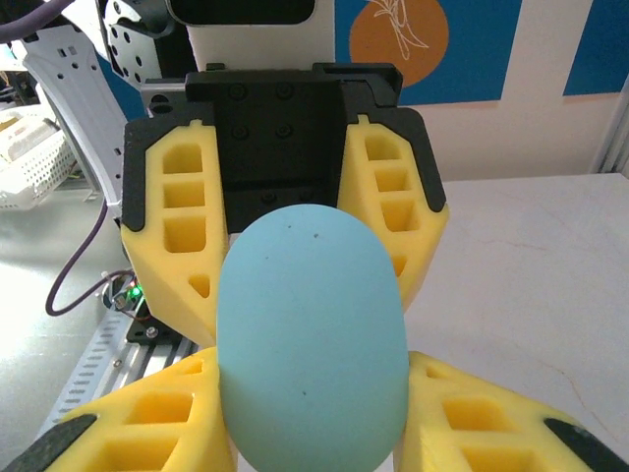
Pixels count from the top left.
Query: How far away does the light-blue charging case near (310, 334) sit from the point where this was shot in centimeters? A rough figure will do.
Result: 8
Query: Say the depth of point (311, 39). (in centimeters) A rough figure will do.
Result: 13
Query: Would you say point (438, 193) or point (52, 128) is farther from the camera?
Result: point (52, 128)
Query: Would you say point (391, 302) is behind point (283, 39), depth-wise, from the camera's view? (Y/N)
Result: N
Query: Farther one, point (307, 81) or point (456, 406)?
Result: point (307, 81)
